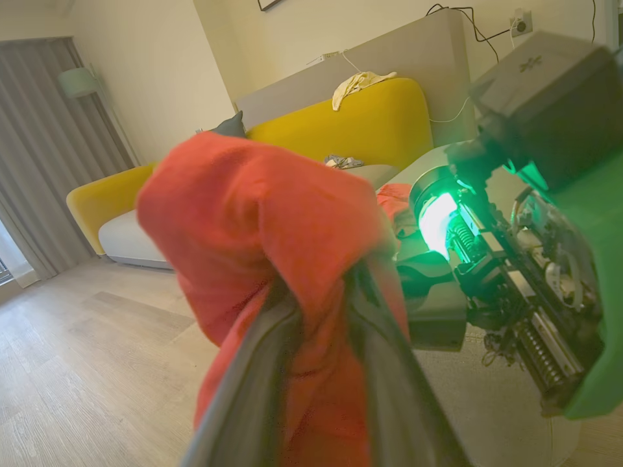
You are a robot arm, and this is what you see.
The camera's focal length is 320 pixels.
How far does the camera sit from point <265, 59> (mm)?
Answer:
About 2292mm.
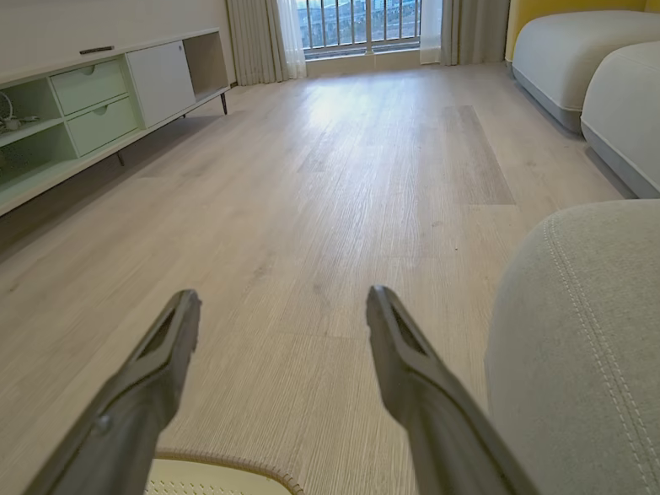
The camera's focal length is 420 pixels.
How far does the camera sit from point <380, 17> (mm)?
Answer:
About 3330mm.
